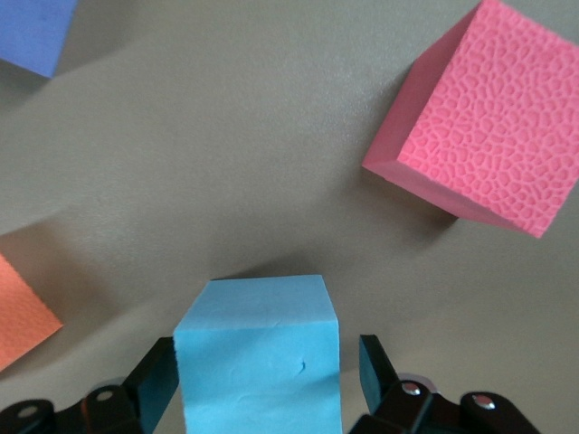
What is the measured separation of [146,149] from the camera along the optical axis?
0.177m

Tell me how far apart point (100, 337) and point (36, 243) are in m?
0.060

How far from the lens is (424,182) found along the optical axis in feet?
0.429

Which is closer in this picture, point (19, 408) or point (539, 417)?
point (19, 408)

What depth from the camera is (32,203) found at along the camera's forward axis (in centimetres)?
18.0

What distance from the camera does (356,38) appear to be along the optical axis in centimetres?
17.1

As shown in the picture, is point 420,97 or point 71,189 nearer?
point 420,97

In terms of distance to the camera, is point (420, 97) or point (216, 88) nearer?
point (420, 97)

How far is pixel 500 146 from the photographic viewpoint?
0.388ft

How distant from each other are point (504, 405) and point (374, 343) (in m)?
0.052

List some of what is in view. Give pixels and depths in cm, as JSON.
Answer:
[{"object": "red cube", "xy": [479, 117], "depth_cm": 11.7}, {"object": "orange cube", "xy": [23, 312], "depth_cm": 17.3}, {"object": "blue cube", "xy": [257, 353], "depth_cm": 13.0}]

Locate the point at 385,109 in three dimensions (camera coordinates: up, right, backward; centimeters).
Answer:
(5.4, 4.7, -17.5)

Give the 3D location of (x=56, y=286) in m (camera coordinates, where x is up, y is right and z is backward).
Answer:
(-0.036, -0.126, -0.186)

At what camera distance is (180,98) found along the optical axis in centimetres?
17.4

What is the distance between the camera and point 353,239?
18.3cm

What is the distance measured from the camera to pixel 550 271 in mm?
186

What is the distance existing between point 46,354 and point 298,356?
0.498 ft

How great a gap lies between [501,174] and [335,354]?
0.087 m
